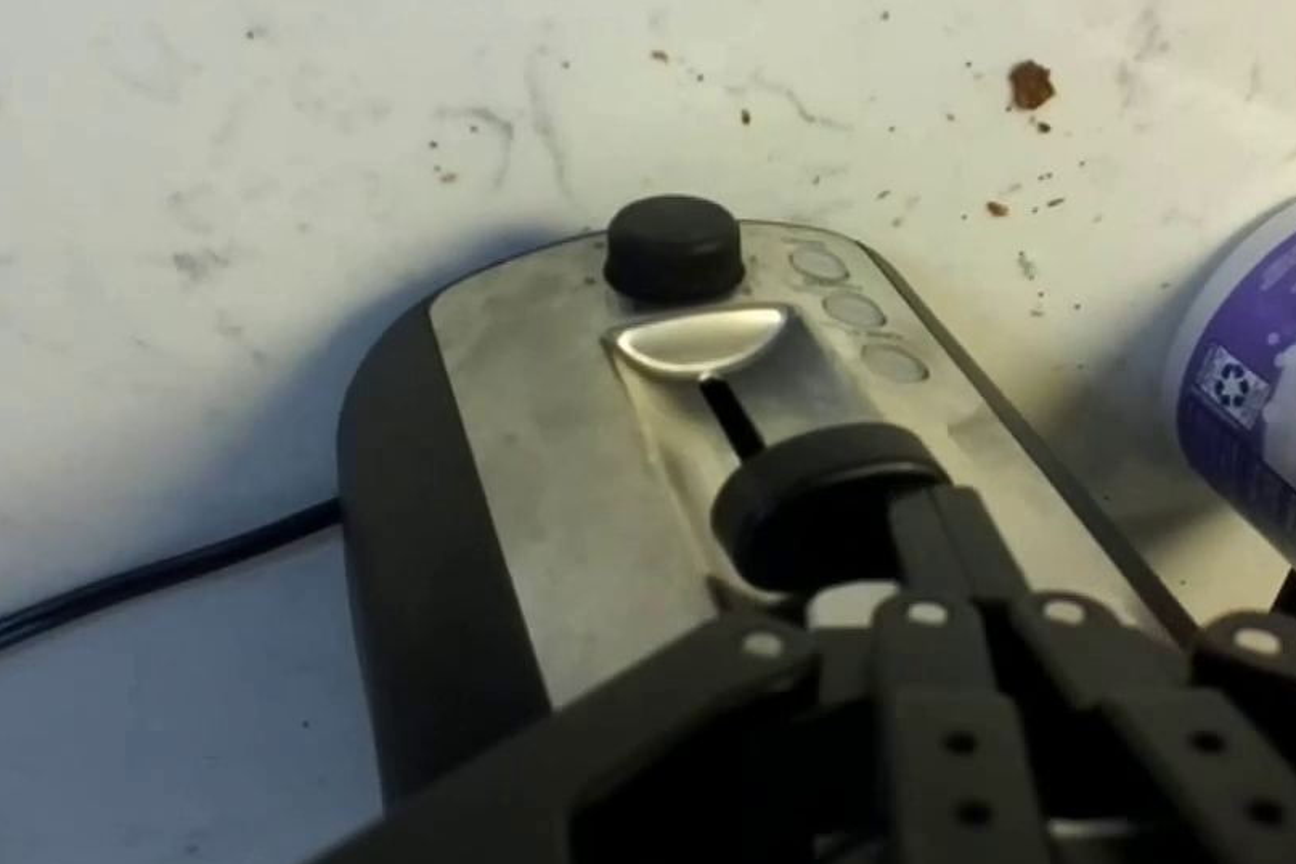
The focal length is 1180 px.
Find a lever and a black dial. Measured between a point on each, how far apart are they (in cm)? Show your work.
Lever: pixel (823, 479), depth ≈ 17.4 cm
Black dial: pixel (673, 249), depth ≈ 23.2 cm
Difference across the image ≈ 5.1 cm
Depth difference = 23.2 - 17.4 = 5.8 cm
Distance = √(difference across the image² + depth difference²) = √(5.1² + 5.8²) = 7.7 cm
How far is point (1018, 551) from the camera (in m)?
0.188
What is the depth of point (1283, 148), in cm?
33.1
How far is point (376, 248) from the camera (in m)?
0.263
